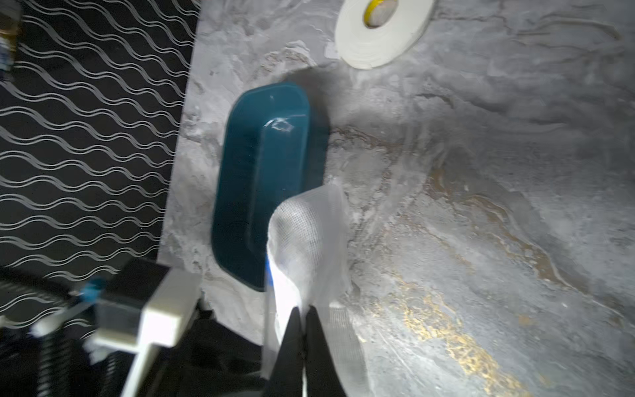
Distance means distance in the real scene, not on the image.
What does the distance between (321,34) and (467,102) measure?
225mm

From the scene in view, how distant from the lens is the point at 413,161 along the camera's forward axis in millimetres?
239

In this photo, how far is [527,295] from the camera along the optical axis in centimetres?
17.7

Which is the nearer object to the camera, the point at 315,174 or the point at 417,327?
the point at 417,327

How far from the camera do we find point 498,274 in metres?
0.189

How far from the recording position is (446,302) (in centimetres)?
20.9

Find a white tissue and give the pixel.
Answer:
(310, 241)

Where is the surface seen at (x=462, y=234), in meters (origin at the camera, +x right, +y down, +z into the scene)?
(0.144, 0.035, 0.206)

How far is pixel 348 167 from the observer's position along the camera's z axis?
284 millimetres

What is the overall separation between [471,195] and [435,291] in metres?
0.092

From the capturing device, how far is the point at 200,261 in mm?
477

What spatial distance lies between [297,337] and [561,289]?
8.51 inches

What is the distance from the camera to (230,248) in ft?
1.150

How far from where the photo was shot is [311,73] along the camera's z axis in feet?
1.107

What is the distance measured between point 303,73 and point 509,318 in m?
0.361

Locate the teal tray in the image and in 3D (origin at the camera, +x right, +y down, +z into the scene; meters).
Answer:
(261,179), at (-0.078, -0.024, 0.377)

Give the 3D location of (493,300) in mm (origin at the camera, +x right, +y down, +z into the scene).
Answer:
(159, 84, 189)

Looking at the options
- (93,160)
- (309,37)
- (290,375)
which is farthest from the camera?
(93,160)

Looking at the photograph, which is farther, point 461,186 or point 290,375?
point 461,186
